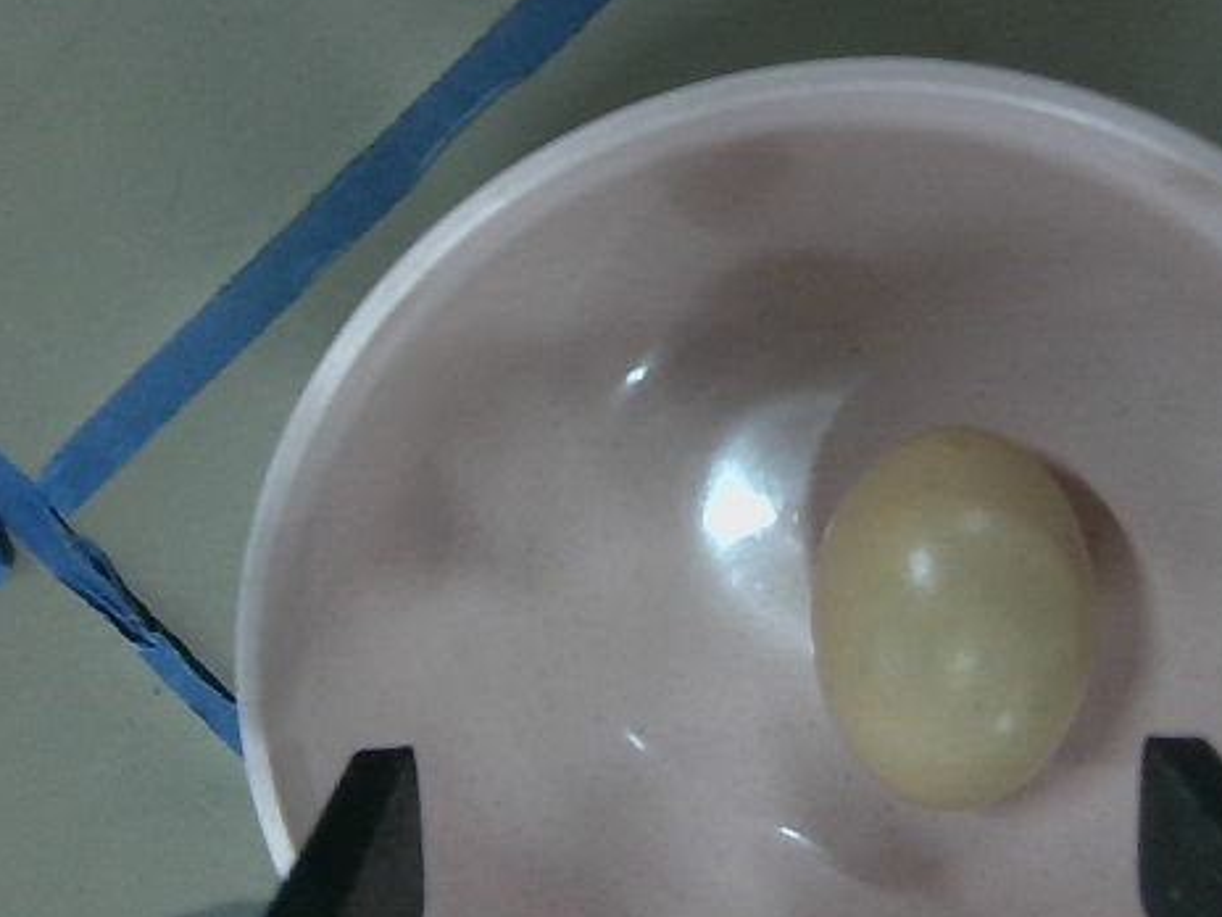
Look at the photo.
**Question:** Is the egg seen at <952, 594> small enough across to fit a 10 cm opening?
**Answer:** yes

